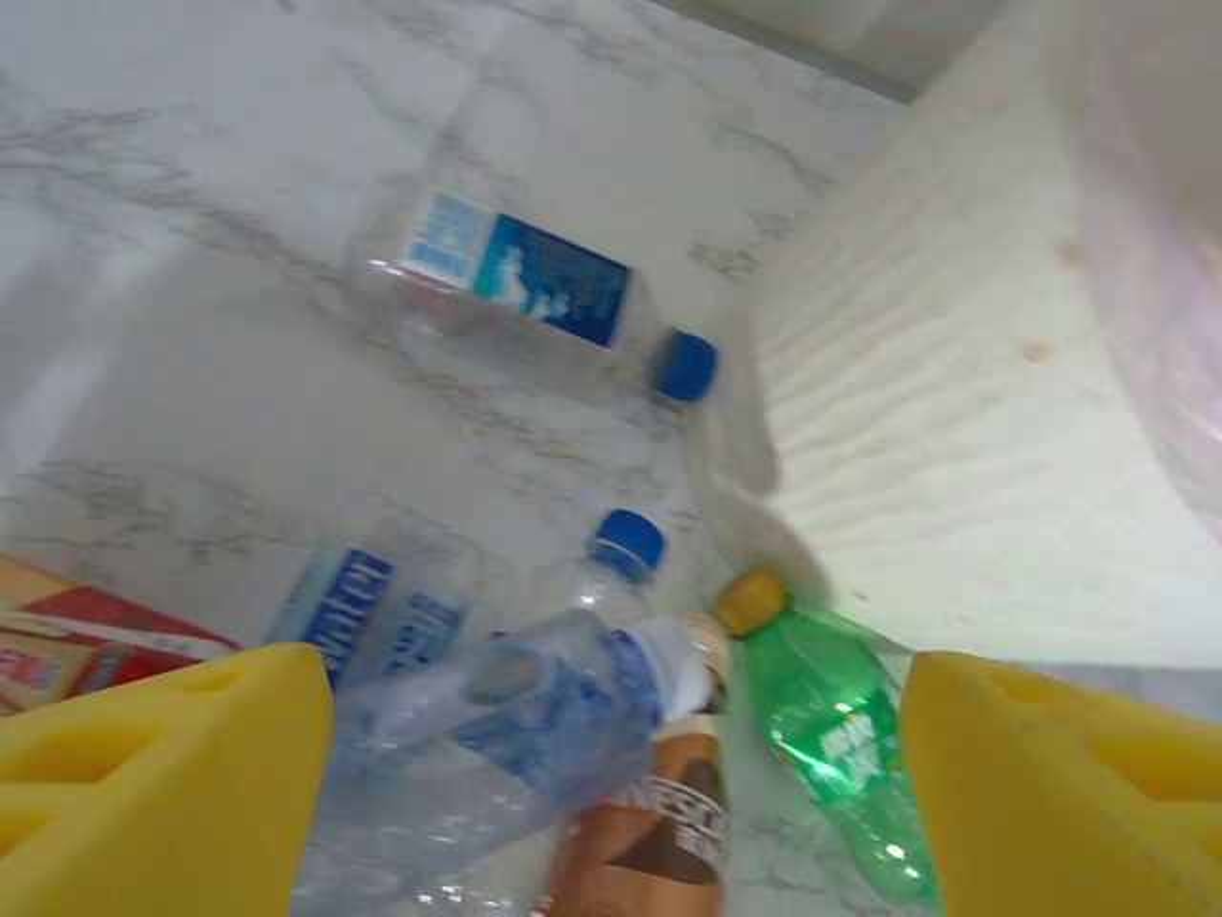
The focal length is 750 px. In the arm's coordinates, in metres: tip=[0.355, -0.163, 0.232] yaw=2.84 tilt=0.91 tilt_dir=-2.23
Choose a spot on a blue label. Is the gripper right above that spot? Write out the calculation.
Blue label: pixel (350, 600)
Going straight down, the gripper lands at: (430, 692)
Gap right in the image ≈ -0.019 m
Gap up in the image ≈ 0.029 m
Image right, in the arm's axes = (cos(yaw), sin(yaw)) = (cos(2.84), sin(2.84)) = (-0.955, 0.297)
Image up, in the arm's axes = (-sin(yaw), cos(yaw)) = (-0.297, -0.955)
Move = gap right * image right + gap up * image up = -0.019 * (-0.955, 0.297) + 0.029 * (-0.297, -0.955) = (0.010, -0.033) m
Target = tip + move = (0.355, -0.163) + (0.010, -0.033) = (0.365, -0.196) m
Length of the move = sqrt(0.010^2 + (-0.033)^2) = 0.034 m
Lined up (within 0.02 m)? 0.034 >= 0.02, so no
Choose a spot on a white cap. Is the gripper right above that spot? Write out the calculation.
White cap: pixel (676, 660)
Going straight down, the gripper lands at: (430, 692)
Gap right in the image ≈ 0.074 m
Gap up in the image ≈ 0.011 m
Image right, in the arm's axes = (cos(yaw), sin(yaw)) = (cos(2.84), sin(2.84)) = (-0.955, 0.297)
Image up, in the arm's axes = (-sin(yaw), cos(yaw)) = (-0.297, -0.955)
Move = gap right * image right + gap up * image up = 0.074 * (-0.955, 0.297) + 0.011 * (-0.297, -0.955) = (-0.074, 0.011) m
Target = tip + move = (0.355, -0.163) + (-0.074, 0.011) = (0.281, -0.152) m
Length of the move = sqrt((-0.074)^2 + 0.011^2) = 0.075 m
Lined up (within 0.02 m)? 0.075 >= 0.02, so no
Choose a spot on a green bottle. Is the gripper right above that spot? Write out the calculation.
Green bottle: pixel (821, 688)
Going straight down, the gripper lands at: (430, 692)
Gap right in the image ≈ 0.168 m
Gap up in the image ≈ 0.004 m
Image right, in the arm's axes = (cos(yaw), sin(yaw)) = (cos(2.84), sin(2.84)) = (-0.955, 0.297)
Image up, in the arm's axes = (-sin(yaw), cos(yaw)) = (-0.297, -0.955)
Move = gap right * image right + gap up * image up = 0.168 * (-0.955, 0.297) + 0.004 * (-0.297, -0.955) = (-0.162, 0.046) m
Target = tip + move = (0.355, -0.163) + (-0.162, 0.046) = (0.193, -0.117) m
Length of the move = sqrt((-0.162)^2 + 0.046^2) = 0.168 m
Lined up (within 0.02 m)? 0.168 >= 0.02, so no
